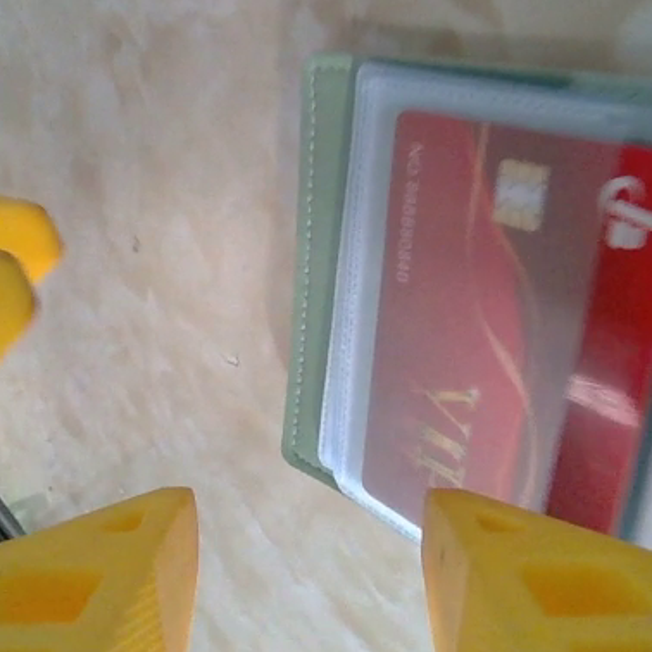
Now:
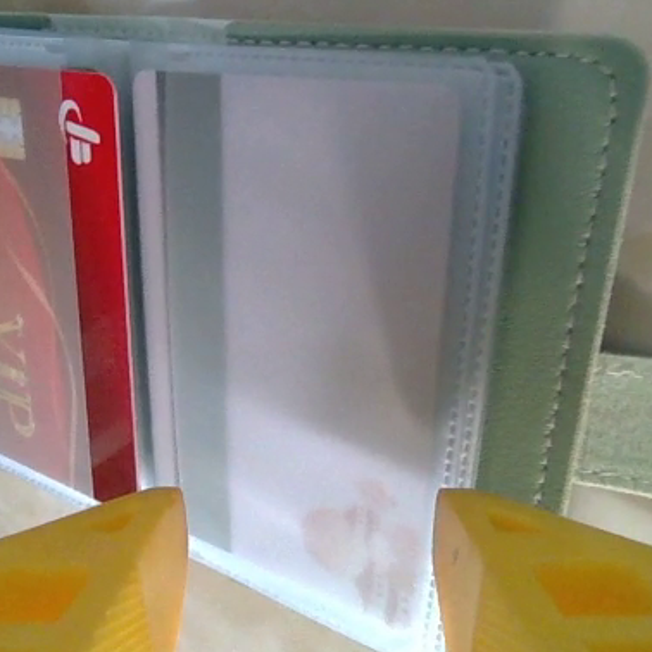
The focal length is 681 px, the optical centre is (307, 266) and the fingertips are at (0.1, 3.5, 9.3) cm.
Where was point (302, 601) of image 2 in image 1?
out of view
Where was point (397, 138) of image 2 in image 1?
out of view
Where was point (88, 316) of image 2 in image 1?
[579, 408]
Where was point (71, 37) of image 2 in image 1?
[649, 109]
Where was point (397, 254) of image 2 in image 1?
out of view
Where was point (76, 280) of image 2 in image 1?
[573, 367]
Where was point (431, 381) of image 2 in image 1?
out of view
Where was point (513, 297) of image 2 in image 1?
out of view
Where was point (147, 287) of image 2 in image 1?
out of view
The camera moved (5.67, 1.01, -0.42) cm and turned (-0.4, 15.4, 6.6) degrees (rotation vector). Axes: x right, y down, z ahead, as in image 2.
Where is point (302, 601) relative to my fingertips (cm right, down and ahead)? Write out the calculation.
In image 1: out of view, so can't triangulate
Estimated depth ≈ 12.0 cm
Right of the camera = (x − centre x) × depth / focal length = (302 − 307) × 12.0 / 681 = -0.1 cm
Down from the camera = (y − centre y) × depth / focal length = (601 − 266) × 12.0 / 681 = 5.9 cm
From the fingertips = (right, down, depth) − fingertips = (-0.1, 5.9, 12.0) − (0.1, 3.5, 9.3) = (-0.2, 2.4, 2.7) cm
Between the fingers? no
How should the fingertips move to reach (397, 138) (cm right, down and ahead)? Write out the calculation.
In image 1: out of view, so can't triangulate
Estimated depth ≈ 8.9 cm
Right of the camera = (x − centre x) × depth / focal length = (397 − 307) × 8.9 / 681 = 1.2 cm
Down from the camera = (y − centre y) × depth / focal length = (138 − 266) × 8.9 / 681 = -1.7 cm
From the fingertips = (right, down, depth) − fingertips = (1.2, -1.7, 8.9) − (0.1, 3.5, 9.3) = (1.1, -5.2, -0.4) cm
Between the fingers? no
